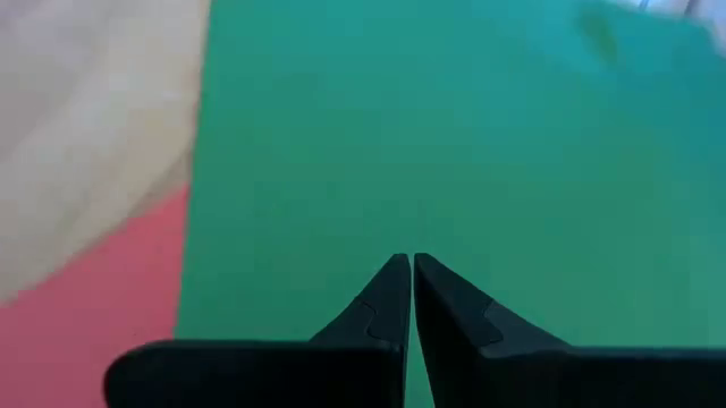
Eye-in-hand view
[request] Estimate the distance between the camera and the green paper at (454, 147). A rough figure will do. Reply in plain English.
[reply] The green paper at (454, 147) sits about 168 mm away.
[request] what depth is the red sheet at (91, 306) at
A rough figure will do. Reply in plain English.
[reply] Looks like 119 mm.
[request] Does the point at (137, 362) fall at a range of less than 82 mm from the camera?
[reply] yes
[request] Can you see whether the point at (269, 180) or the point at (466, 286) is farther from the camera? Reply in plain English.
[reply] The point at (269, 180) is more distant.
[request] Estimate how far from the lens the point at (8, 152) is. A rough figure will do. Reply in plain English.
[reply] About 129 mm.
